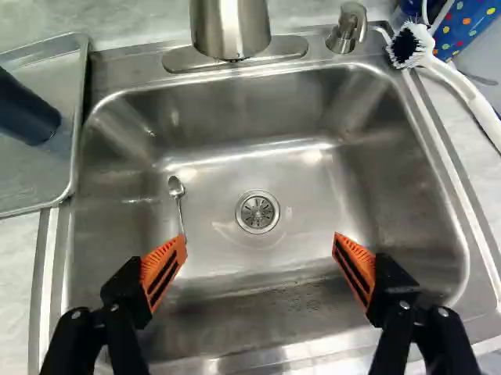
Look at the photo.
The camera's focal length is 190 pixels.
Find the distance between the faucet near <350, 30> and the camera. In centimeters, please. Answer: 31
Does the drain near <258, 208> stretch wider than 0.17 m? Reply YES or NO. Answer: NO
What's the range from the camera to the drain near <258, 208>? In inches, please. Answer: 19
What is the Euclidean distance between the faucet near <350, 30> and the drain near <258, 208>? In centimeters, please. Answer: 39
